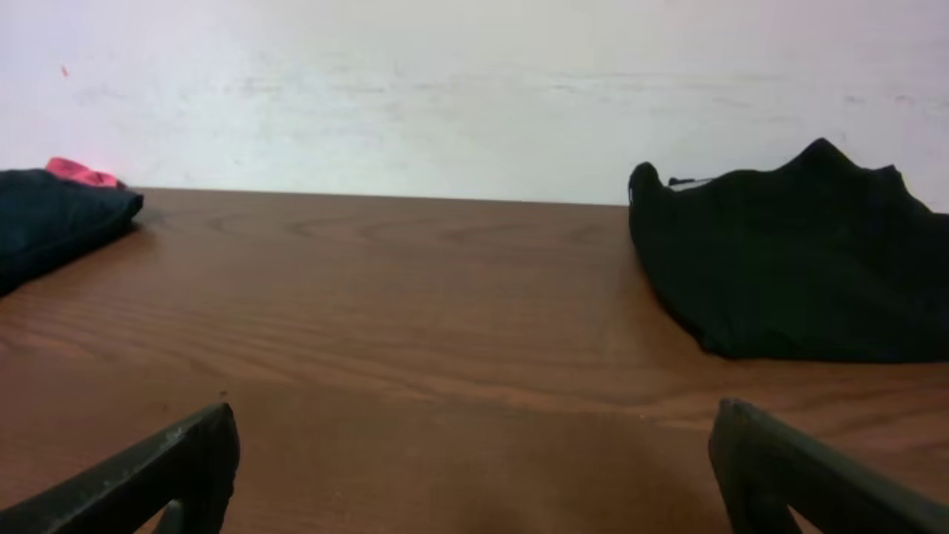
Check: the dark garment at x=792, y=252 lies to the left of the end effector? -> no
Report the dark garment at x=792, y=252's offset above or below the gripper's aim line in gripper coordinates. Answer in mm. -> down 94 millimetres
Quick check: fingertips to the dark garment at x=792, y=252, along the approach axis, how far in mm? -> 319 millimetres
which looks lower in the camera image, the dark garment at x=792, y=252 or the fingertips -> the fingertips
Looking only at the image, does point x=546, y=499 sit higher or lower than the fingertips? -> lower
